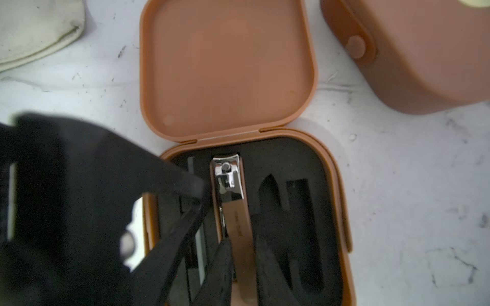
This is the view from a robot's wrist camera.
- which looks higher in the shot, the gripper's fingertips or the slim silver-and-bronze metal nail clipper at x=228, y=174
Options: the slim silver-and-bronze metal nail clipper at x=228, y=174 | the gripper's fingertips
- the slim silver-and-bronze metal nail clipper at x=228, y=174
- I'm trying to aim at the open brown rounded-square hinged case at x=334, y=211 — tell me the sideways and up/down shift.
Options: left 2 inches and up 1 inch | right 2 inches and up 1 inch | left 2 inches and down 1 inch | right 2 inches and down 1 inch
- right 2 inches and up 1 inch
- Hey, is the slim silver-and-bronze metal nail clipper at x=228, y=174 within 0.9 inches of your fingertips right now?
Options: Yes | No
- No
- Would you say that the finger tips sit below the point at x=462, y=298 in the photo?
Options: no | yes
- no
